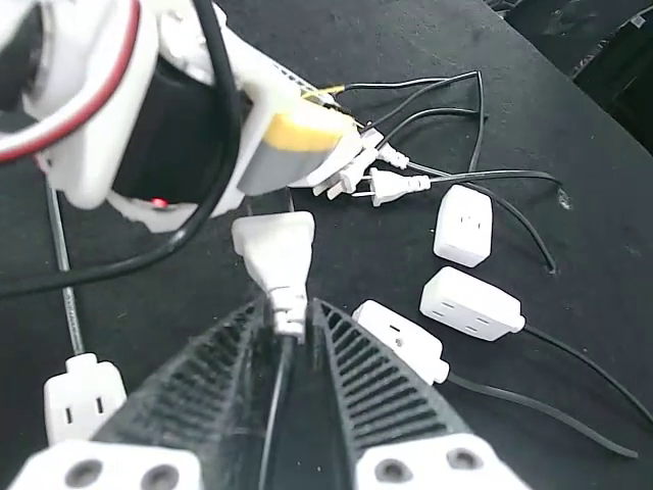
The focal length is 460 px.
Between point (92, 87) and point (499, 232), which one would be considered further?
point (499, 232)

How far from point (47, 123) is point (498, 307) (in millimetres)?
230

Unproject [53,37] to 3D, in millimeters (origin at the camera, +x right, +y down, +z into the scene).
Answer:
(-51, -39, 89)

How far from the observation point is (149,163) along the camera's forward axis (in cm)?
10.5

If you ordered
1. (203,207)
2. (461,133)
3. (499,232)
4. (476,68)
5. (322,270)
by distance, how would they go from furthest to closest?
1. (476,68)
2. (461,133)
3. (499,232)
4. (322,270)
5. (203,207)

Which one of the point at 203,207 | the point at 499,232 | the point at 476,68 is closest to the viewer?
the point at 203,207

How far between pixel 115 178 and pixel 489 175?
25.8cm

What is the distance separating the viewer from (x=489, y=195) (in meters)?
0.308

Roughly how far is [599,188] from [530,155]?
5.9 cm

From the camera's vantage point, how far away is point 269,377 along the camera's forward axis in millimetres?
109

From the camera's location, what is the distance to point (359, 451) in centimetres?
7.8

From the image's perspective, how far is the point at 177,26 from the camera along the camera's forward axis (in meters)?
0.098

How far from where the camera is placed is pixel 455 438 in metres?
0.079

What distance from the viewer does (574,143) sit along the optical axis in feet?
1.207

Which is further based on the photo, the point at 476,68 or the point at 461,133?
the point at 476,68

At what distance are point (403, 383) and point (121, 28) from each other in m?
0.088

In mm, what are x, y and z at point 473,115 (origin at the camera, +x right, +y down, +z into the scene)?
(116, -94, 354)

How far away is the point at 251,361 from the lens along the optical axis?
10.3 centimetres

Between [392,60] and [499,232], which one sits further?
[392,60]

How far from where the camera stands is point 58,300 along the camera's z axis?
0.227 meters

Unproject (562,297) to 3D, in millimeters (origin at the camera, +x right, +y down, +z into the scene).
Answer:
(156, 37, 300)

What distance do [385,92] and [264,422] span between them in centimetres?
28.8
